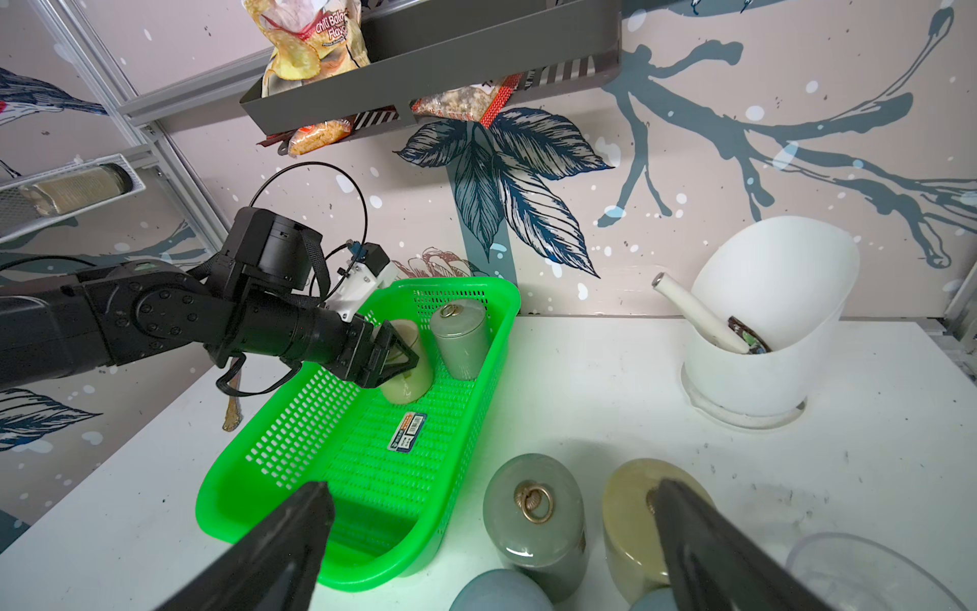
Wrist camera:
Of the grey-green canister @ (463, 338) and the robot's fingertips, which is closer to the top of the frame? The grey-green canister @ (463, 338).
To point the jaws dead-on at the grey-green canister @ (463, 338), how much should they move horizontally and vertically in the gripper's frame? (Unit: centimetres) Left by 3.9 cm; down by 15.6 cm.
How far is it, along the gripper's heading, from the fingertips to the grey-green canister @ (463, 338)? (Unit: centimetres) Around 32.5 cm.
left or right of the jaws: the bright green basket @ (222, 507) Left.
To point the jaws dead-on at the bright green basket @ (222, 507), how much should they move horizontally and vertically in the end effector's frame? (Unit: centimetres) Left by 25.8 cm; down by 22.1 cm.
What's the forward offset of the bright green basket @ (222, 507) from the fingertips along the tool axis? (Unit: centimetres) Around 14.6 cm.
